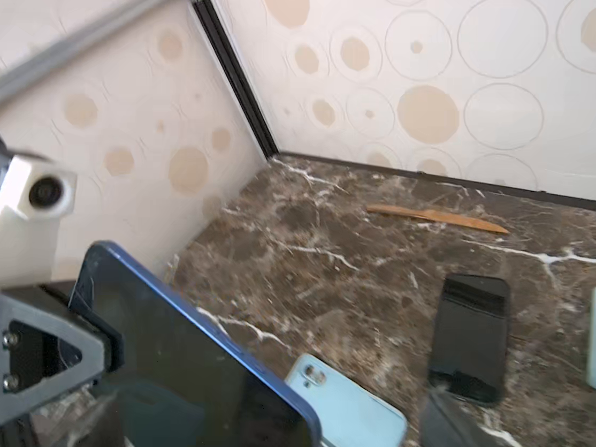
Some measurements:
### Looking through the wrist camera, on which side of the gripper would you not find the bare phone @ [471, 328]: right or left? Return JSON.
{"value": "left"}

### If a marble started at the bare phone @ [471, 328] and rolled straight toward the right edge of the photo, would it cross the photo's centre line? Return JSON.
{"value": "no"}

